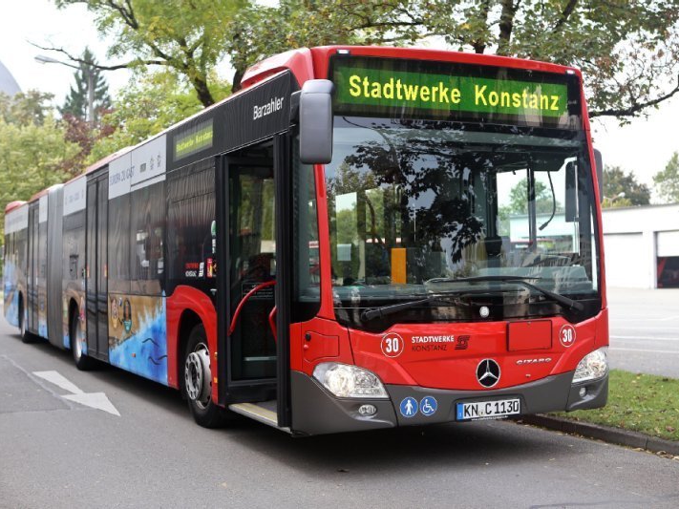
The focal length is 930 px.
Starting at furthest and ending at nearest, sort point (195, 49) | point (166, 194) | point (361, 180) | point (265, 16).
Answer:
point (195, 49) > point (265, 16) > point (166, 194) > point (361, 180)

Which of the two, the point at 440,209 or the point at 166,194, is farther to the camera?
the point at 166,194

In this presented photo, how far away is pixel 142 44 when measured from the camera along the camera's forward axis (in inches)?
705

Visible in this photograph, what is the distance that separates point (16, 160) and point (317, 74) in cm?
5705

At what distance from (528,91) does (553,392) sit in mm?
2398

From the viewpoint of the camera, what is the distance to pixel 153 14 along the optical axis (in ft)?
56.4

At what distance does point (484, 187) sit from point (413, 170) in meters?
0.61

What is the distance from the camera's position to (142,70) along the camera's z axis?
735 inches

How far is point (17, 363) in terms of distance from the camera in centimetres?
1583

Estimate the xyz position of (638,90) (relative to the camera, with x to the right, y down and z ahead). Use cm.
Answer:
(360, -198, 1123)

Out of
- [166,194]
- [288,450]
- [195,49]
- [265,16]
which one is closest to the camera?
[288,450]

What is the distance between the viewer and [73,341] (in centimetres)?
1509

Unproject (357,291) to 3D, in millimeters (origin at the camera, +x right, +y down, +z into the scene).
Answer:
(131, 268, 6696)

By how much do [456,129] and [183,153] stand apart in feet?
11.5

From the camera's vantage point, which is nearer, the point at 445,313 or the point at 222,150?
the point at 445,313

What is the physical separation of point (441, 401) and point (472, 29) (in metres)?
5.66

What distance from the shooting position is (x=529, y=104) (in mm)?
7455

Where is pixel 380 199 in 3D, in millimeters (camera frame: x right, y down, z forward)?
(300, -404, 6787)

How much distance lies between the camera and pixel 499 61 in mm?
7399

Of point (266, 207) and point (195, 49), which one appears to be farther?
point (195, 49)

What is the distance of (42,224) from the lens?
58.5 ft

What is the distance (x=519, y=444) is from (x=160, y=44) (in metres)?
11.9

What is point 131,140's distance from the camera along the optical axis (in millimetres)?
21096
